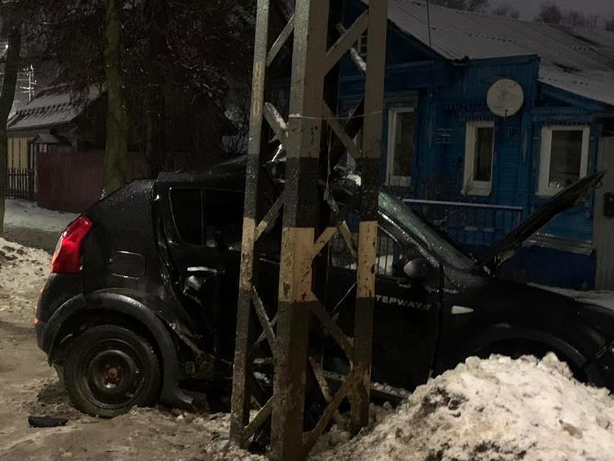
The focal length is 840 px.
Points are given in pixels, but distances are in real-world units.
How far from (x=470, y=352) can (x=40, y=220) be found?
1937cm

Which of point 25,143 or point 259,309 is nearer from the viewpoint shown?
point 259,309

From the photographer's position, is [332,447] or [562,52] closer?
[332,447]

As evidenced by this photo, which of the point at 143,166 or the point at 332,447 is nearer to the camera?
the point at 332,447

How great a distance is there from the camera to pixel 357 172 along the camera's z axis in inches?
202

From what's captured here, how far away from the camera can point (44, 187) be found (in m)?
28.3

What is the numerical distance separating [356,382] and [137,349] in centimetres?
173

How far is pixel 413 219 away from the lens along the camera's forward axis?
589 cm

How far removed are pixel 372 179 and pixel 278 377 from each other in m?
1.20

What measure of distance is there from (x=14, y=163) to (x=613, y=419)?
38.0 metres

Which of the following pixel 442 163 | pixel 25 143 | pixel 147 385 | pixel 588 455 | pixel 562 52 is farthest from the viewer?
pixel 25 143

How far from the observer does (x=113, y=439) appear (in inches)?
201

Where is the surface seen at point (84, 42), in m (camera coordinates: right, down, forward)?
(-4.23, -3.56, 15.99)

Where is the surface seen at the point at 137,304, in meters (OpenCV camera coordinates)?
(-1.15, 0.50, 5.62)

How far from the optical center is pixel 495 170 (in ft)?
54.7

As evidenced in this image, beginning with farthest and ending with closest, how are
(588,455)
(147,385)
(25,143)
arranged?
(25,143) > (147,385) > (588,455)

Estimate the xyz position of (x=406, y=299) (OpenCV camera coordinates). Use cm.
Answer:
(63, 45, 542)

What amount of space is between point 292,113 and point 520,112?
12.4m

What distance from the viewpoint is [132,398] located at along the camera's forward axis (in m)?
5.65

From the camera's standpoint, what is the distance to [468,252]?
20.6 feet

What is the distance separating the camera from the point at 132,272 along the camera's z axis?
5736 millimetres

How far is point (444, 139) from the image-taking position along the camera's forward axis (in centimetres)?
1772

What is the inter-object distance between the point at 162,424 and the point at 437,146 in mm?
13314
